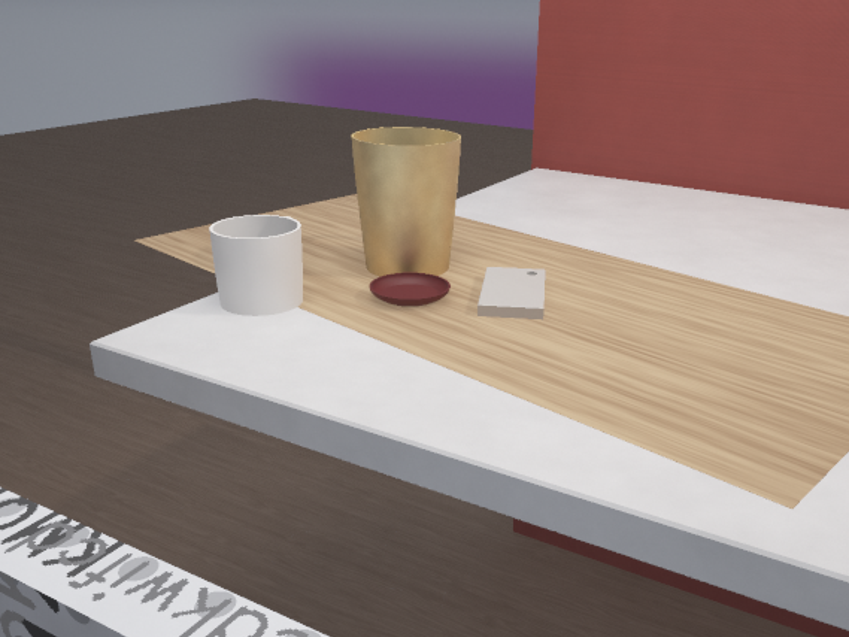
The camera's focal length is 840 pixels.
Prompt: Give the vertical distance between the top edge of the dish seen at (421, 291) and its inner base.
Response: 8 mm.

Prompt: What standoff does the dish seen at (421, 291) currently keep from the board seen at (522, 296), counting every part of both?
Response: 26 mm.

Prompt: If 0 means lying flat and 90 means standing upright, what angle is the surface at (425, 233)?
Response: 85°.

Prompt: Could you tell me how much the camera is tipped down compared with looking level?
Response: 22°.

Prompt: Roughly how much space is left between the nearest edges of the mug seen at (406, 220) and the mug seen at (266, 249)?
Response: 55 mm.

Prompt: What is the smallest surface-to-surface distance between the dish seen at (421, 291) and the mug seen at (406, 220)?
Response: 10 mm.

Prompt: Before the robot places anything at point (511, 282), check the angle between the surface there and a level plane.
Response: 0°.

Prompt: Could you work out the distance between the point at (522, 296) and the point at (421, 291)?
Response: 89 mm.

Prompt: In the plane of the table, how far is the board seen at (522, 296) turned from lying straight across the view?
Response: 82°.

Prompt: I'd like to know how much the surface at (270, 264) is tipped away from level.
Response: 89°.

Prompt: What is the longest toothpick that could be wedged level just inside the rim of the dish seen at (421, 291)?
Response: 65 mm.

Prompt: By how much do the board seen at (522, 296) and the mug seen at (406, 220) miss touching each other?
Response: 38 mm.

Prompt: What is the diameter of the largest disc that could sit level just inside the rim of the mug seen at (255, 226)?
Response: 66 mm.

